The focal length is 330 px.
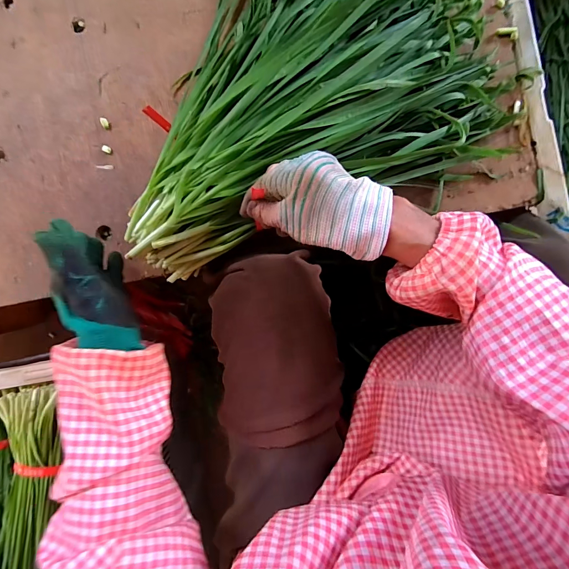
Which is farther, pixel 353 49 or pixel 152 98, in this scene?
pixel 152 98

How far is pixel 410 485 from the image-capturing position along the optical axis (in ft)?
1.045

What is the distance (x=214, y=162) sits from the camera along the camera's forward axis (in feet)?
1.011

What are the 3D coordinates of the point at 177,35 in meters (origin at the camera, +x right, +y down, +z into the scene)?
(-0.142, -0.330, 0.408)

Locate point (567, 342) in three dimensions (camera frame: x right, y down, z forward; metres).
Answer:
(0.212, 0.042, 0.266)

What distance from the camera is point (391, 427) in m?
0.472

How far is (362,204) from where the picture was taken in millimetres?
265

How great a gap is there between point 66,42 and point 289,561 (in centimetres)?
62.4

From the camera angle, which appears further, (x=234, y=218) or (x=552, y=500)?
(x=234, y=218)

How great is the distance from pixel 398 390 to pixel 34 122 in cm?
62.2

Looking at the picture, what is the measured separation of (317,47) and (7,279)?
47.6 centimetres

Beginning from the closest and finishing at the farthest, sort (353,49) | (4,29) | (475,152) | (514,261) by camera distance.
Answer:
(514,261) → (353,49) → (475,152) → (4,29)

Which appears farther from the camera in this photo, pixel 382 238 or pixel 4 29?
pixel 4 29

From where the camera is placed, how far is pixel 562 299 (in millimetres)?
274

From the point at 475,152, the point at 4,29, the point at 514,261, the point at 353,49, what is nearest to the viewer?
the point at 514,261

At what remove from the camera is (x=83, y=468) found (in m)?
0.261

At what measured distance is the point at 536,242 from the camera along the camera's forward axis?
0.390 meters

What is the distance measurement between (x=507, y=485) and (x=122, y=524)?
0.378 m

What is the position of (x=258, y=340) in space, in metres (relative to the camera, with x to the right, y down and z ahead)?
(-0.027, 0.055, 0.332)

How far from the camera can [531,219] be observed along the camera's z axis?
42.3cm

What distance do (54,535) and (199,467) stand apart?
52.3cm

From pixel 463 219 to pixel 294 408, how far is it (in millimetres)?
230

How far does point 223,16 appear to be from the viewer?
0.400 metres
